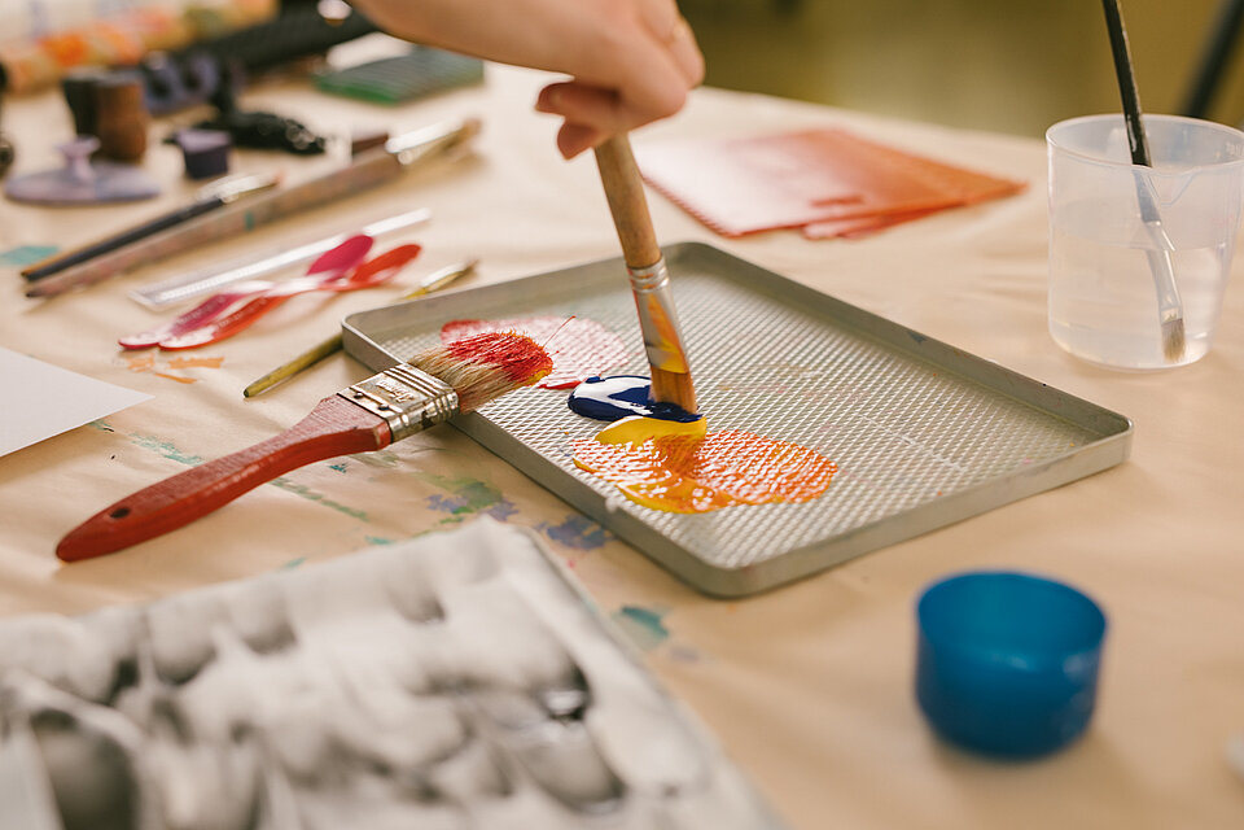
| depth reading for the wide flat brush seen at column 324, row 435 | 66.9 centimetres |
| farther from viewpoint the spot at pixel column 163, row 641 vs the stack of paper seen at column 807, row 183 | the stack of paper seen at column 807, row 183 |
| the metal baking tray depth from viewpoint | 73.2 centimetres |
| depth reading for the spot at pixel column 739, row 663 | 58.2 centimetres |
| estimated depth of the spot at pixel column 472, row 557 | 61.0 centimetres |
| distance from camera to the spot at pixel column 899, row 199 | 97.9 centimetres |
